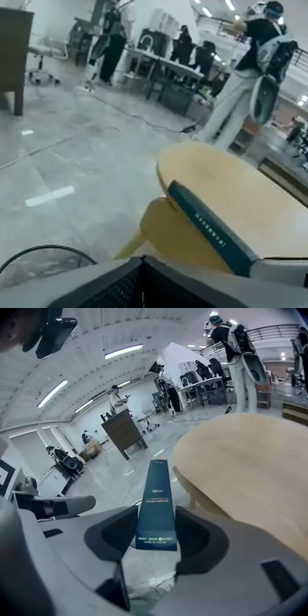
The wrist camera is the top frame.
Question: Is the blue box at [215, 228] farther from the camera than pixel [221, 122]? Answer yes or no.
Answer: No.

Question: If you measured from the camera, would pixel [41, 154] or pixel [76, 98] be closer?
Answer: Pixel [41, 154].

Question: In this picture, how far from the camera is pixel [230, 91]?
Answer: Approximately 5.6 ft.

